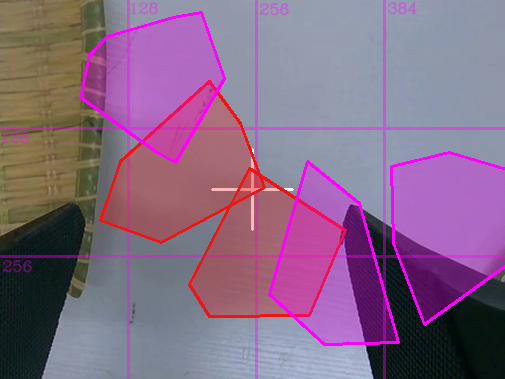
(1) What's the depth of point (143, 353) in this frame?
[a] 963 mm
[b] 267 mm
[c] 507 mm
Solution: b
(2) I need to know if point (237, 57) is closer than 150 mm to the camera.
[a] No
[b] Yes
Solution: a
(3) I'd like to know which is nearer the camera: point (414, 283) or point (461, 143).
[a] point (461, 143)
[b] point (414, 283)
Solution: b
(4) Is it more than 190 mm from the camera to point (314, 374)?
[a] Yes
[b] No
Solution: a
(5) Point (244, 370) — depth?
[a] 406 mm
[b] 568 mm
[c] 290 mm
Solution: c
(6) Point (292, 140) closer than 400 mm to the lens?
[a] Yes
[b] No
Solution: a
